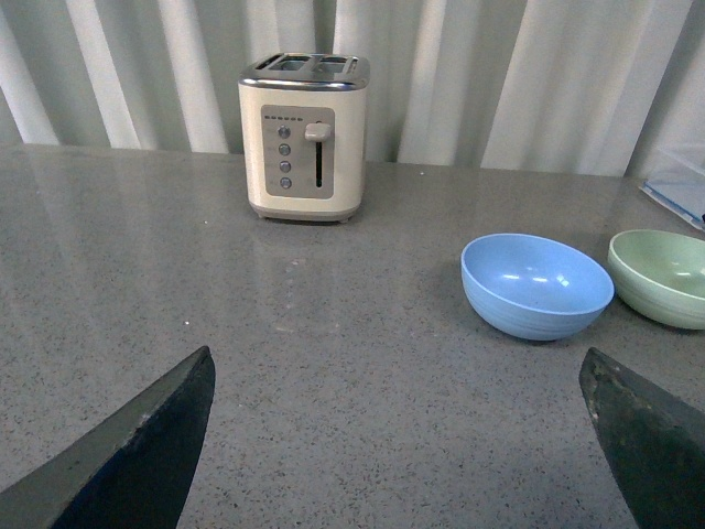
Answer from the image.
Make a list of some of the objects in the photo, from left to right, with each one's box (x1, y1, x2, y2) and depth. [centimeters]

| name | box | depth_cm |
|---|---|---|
| white curtain | [0, 0, 705, 176] | 71.6 |
| cream toaster | [239, 53, 370, 222] | 49.0 |
| blue bowl | [460, 234, 615, 341] | 45.0 |
| light green bowl | [608, 230, 705, 330] | 47.8 |
| clear plastic container | [641, 143, 705, 230] | 65.1 |

